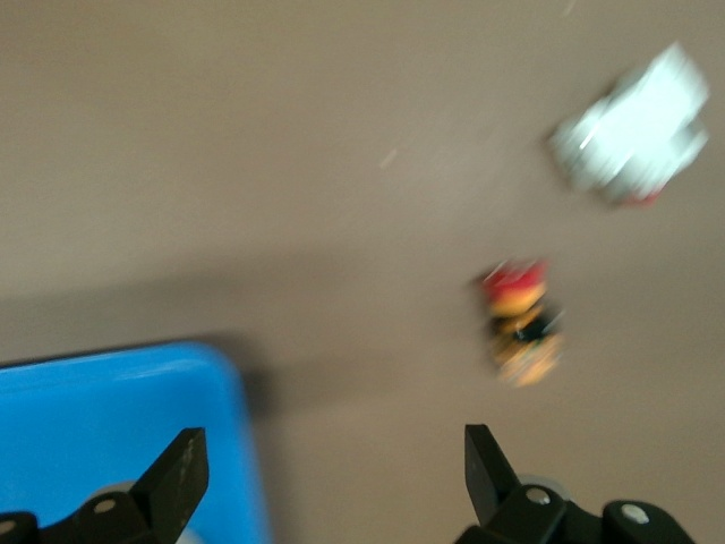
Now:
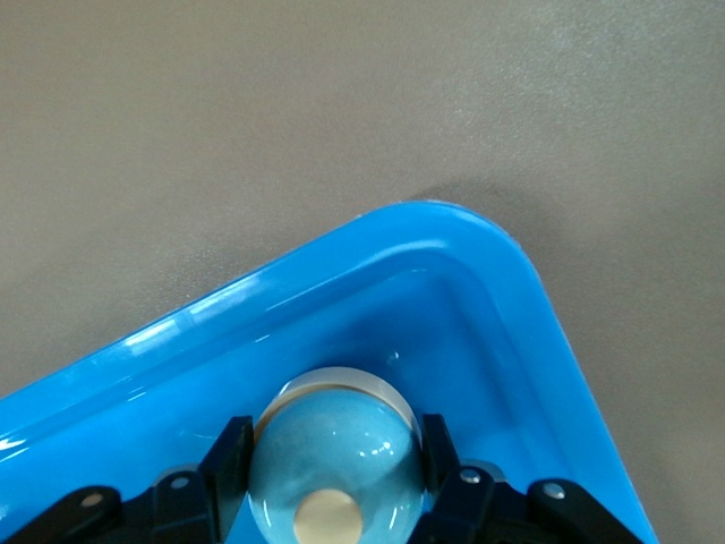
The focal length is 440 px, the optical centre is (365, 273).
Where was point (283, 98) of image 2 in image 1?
[151, 268]
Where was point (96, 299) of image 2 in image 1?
[5, 332]
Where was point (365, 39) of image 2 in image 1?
[199, 258]
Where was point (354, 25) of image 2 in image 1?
[195, 250]
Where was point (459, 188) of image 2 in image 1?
[222, 338]
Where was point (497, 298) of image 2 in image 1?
[210, 398]
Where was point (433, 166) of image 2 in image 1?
[213, 324]
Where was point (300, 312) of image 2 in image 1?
[125, 373]
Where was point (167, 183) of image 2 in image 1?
[74, 286]
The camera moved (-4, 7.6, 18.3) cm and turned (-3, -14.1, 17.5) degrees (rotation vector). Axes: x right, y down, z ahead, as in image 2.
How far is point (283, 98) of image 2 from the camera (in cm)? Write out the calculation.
Same point in image 1: (151, 268)
Lens distortion: small
Corrected for the turn = (151, 268) rotated by (3, 14.1, -17.5) degrees = (276, 290)
Parallax in y = 290 - 98 = 192 px
Pixels from centre = 290 - 273 = 17 px
Depth = (focal length × move down - pixels from centre × move ahead) / parallax = (440 × 7.6 - 17 × 18.3) / 192 = (3344 - 311.1) / 192 = 3032.9 / 192 = 15.8 cm
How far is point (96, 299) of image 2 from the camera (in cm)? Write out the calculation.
Same point in image 1: (5, 332)
Lens distortion: small
Corrected for the turn = (5, 332) rotated by (3, 14.1, -17.5) degrees = (184, 377)
Parallax in x = 184 - 96 = 88 px
Pixels from centre = 184 - 365 = -181 px
Depth = (focal length × move right - pixels from centre × move ahead) / parallax = (440 × (-4) - (-181) × 18.3) / 88 = (-1760 - (-3312.3)) / 88 = 1552.3 / 88 = 17.6 cm
